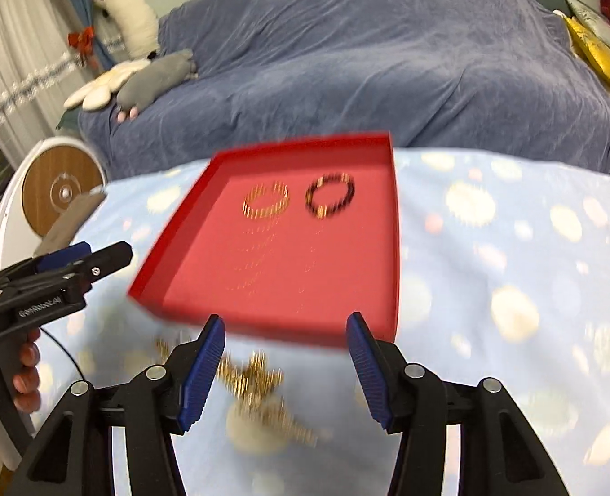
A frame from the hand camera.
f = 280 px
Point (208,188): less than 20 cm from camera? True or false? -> False
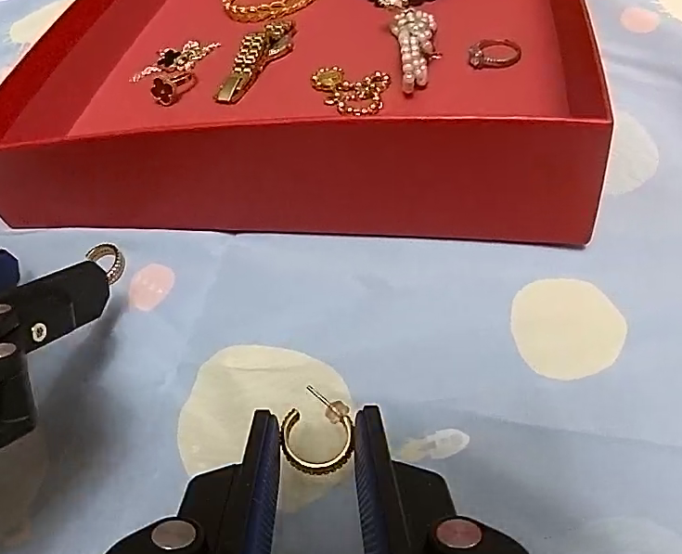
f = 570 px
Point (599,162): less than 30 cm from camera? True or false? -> True
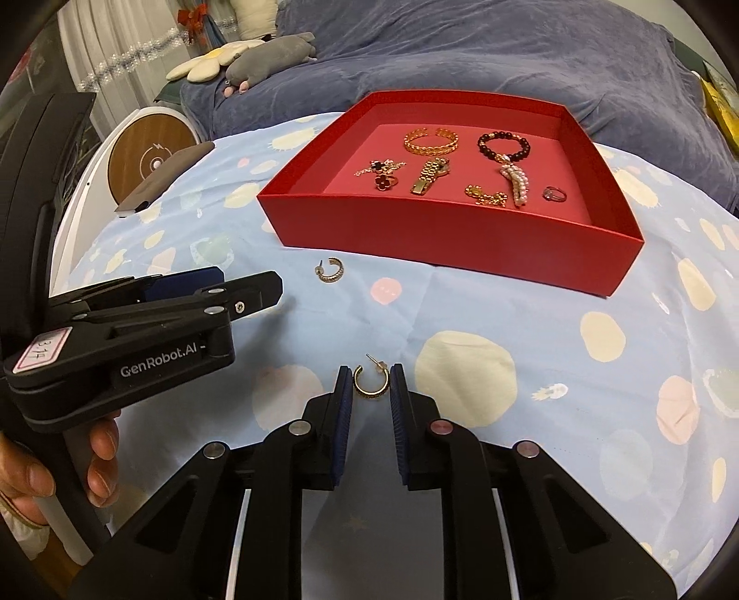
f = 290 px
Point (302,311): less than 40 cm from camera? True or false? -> True
